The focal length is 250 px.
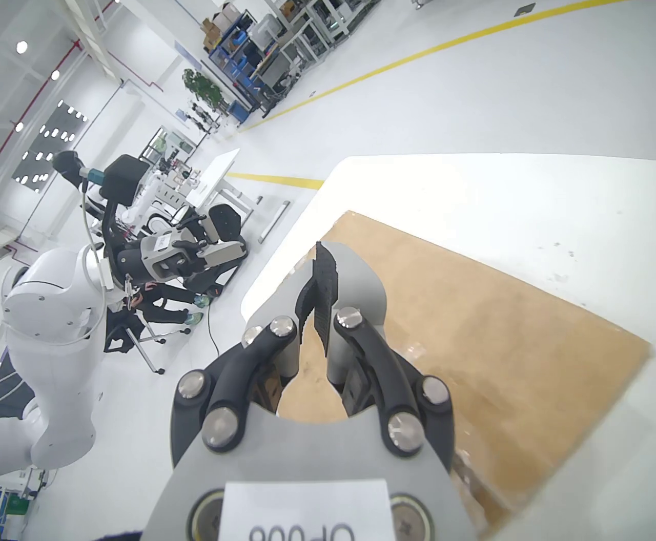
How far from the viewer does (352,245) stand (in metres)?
0.306

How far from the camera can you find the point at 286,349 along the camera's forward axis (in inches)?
3.23

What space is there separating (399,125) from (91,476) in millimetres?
4482

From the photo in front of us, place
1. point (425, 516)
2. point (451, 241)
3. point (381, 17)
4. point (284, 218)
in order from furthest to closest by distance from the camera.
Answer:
point (381, 17), point (284, 218), point (451, 241), point (425, 516)

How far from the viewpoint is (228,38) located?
429.2cm

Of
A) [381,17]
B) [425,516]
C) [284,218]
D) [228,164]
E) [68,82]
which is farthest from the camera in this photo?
[68,82]

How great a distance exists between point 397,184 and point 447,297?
1.375 feet

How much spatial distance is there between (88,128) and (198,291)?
6.318 metres

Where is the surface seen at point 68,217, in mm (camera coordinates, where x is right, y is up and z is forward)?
(-5627, 1080, 5295)

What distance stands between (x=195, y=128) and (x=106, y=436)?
6.571m

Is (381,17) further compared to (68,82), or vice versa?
(68,82)

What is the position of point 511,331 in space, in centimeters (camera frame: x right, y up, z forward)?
(13.0, -4.5, 15.6)

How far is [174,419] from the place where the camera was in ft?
0.202

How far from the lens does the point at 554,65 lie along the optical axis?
105.2 centimetres

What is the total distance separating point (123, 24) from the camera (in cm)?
485.9

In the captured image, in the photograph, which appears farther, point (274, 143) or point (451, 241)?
point (274, 143)

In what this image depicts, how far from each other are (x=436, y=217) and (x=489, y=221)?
0.296 feet

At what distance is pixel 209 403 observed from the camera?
2.44 inches

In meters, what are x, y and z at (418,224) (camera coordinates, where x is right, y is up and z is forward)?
(0.192, 0.075, 0.461)

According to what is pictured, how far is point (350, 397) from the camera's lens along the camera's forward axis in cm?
8.6

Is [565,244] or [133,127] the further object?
[133,127]

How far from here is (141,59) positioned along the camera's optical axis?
5295 millimetres

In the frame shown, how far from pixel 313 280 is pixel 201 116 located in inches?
290.14
